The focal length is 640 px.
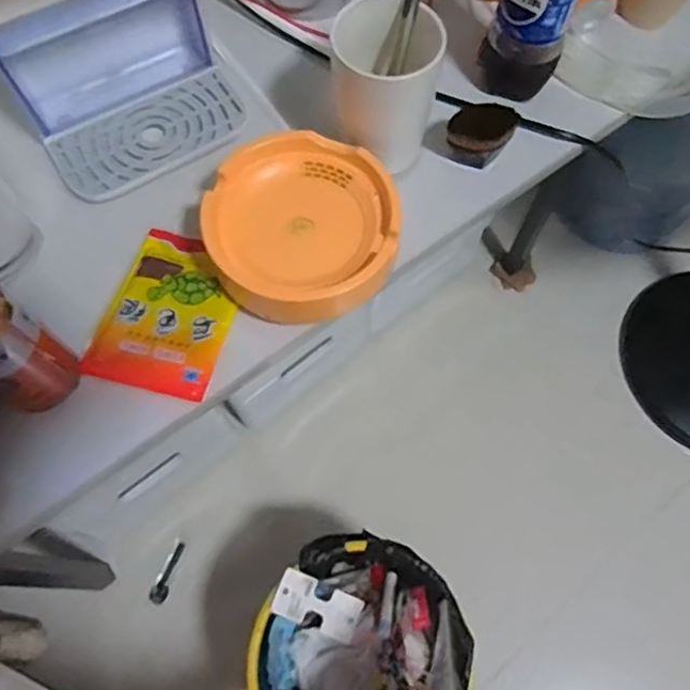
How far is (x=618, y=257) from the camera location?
4.002 ft

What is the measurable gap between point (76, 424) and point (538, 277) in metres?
0.99

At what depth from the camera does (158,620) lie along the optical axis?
41.30 inches

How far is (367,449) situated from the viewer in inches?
46.62

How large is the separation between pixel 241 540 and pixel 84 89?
78.4cm

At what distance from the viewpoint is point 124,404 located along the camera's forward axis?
0.44 metres

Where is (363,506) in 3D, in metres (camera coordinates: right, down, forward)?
(0.034, 0.288, 1.161)

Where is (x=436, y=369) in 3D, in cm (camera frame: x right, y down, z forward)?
(17.6, 4.6, 123.3)

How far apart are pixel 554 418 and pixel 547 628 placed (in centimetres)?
68.7

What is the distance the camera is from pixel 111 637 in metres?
1.03

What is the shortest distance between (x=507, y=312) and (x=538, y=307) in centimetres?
6.1

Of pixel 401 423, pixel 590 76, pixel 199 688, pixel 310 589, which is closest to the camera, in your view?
pixel 590 76

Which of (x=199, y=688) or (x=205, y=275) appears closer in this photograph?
(x=205, y=275)

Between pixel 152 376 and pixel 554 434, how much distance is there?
99.9cm

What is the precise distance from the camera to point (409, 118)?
1.563 feet

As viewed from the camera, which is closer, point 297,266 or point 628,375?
point 297,266

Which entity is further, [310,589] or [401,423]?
[401,423]

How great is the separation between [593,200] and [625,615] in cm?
103.2

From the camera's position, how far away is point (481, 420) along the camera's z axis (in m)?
1.26

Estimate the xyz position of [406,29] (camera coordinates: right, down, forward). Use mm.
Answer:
(44, -225, 446)

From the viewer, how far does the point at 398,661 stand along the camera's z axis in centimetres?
81.5

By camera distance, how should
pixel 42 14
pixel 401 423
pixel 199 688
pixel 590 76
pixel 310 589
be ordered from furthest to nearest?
pixel 401 423 → pixel 199 688 → pixel 310 589 → pixel 590 76 → pixel 42 14

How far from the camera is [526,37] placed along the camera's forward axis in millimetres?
477
